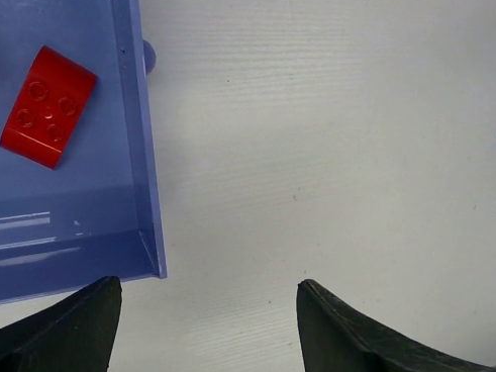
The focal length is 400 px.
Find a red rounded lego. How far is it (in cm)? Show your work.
Pixel: (57, 88)
Edge pixels: (24, 156), (70, 60)
Apparent size = sqrt((70 - 24)**2 + (156 - 60)**2) = 106 px
True size ~ 5.8 cm
Depth = focal length * true size / apparent size = 400 * 5.8 / 106 = 21.9 cm
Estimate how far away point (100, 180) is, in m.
0.253
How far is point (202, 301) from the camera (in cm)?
31.5
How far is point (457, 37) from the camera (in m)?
0.300
